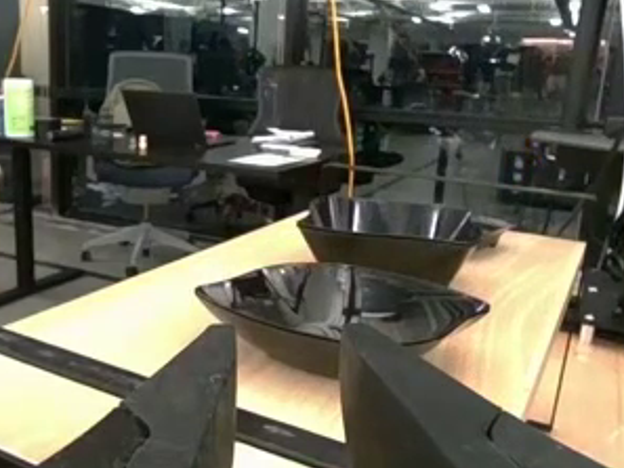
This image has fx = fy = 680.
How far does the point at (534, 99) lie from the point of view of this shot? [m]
About 3.724 m from the camera.

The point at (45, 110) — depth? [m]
Roughly 2.736 m from the viewpoint.

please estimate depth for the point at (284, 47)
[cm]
362.0 cm from the camera.

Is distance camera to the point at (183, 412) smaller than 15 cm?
Yes.

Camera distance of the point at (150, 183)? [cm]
Roughly 261.3 cm from the viewpoint.

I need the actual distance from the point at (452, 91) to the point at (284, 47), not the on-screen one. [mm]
About 947 mm, straight-line.

